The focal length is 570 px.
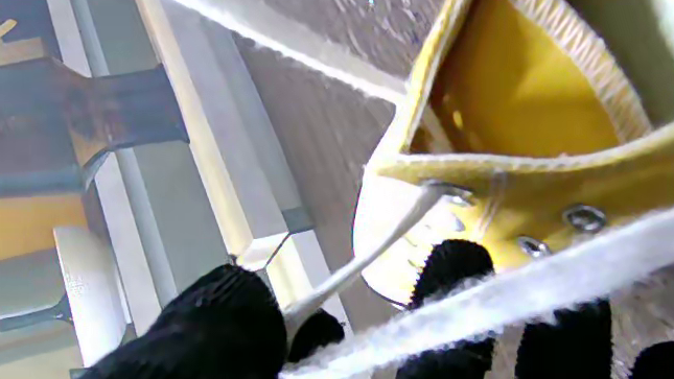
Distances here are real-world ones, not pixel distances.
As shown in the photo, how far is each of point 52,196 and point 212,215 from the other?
15.2 cm

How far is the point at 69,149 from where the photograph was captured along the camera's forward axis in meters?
0.608

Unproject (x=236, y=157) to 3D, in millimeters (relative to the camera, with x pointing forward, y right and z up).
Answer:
(602, -101, 30)

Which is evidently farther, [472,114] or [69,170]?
[69,170]

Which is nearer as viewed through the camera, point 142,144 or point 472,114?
point 472,114

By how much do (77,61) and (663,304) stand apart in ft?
2.162

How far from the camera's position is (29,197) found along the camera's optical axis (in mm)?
575

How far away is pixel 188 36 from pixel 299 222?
26.3cm

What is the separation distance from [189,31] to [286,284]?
1.052 ft

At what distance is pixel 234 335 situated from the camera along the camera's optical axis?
3.11 inches

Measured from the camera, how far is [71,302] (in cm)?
52.6

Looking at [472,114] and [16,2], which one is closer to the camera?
[472,114]

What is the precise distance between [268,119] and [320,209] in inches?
5.58

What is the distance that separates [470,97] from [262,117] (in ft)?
1.739

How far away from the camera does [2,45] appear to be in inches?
26.15

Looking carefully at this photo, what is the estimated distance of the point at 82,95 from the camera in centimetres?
64.3

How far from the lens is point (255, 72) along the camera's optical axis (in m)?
0.621

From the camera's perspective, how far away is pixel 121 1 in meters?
0.715

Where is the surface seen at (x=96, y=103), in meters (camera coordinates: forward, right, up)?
(0.640, -0.251, 0.086)

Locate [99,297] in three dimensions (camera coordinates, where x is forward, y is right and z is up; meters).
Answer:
(0.531, -0.216, -0.100)

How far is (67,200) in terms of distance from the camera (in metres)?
0.578
